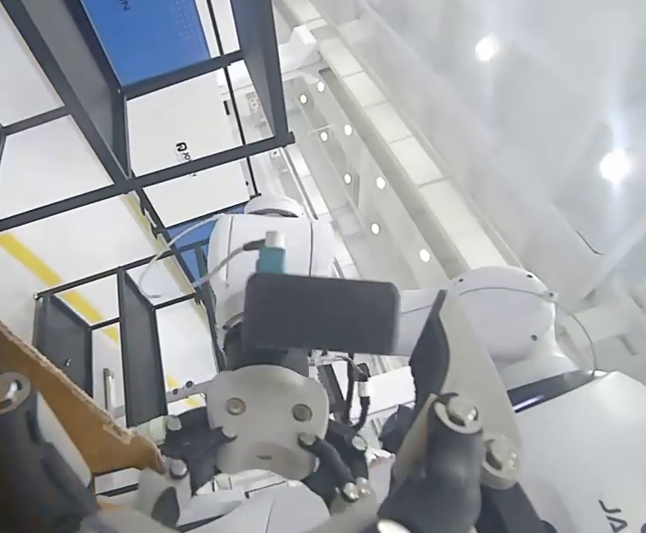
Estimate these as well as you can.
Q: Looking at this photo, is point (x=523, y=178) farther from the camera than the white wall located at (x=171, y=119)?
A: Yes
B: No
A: A
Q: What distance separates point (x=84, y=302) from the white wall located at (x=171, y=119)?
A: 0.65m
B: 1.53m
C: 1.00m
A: B
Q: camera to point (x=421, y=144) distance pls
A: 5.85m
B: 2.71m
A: A
